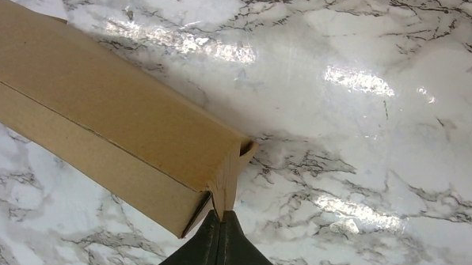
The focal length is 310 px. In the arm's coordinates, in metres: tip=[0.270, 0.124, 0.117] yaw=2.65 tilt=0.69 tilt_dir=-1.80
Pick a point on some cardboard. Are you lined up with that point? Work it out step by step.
Cardboard: at (56, 87)
Going straight down, the gripper lands at: (255, 174)
Gap right in the picture ~ -0.088 m
Gap up in the picture ~ 0.063 m
Picture right, in the arm's axes = (cos(yaw), sin(yaw)) = (cos(2.65), sin(2.65)) = (-0.882, 0.472)
Picture up, in the arm's axes = (-sin(yaw), cos(yaw)) = (-0.472, -0.882)
Move = gap right * picture right + gap up * picture up = -0.088 * (-0.882, 0.472) + 0.063 * (-0.472, -0.882) = (0.048, -0.097) m
New position = tip + move = (0.270, 0.124) + (0.048, -0.097) = (0.318, 0.027) m
Length of the move = sqrt(0.048**2 + (-0.097)**2) = 0.108 m
Lined up (within 0.02 m)? 0.108 >= 0.02, so no
